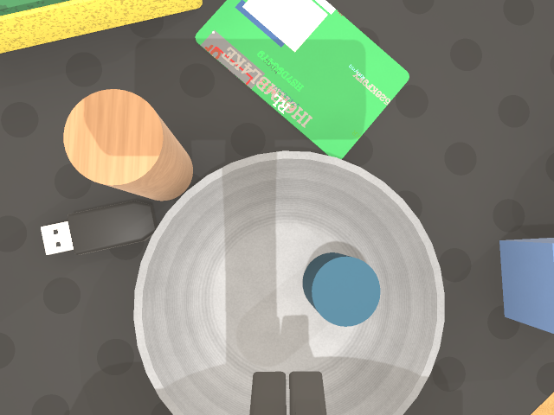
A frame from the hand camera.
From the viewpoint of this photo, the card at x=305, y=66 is 20 cm away.
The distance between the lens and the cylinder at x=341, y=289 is 17 cm.
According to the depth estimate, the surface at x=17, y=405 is 19 cm from the camera.
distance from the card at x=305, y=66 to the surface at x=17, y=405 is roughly 19 cm
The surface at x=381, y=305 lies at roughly 19 cm from the camera.
